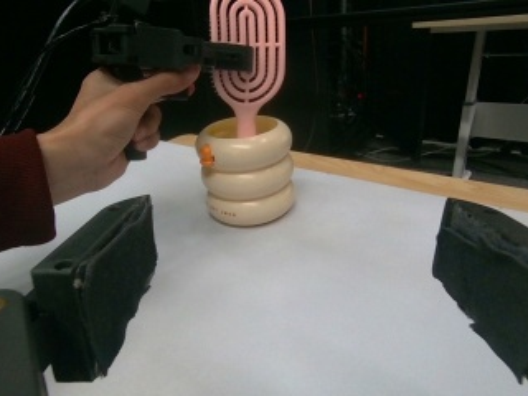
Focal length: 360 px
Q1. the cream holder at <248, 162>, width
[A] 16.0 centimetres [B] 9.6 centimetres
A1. B

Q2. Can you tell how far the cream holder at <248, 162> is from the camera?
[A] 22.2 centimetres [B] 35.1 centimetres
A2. B

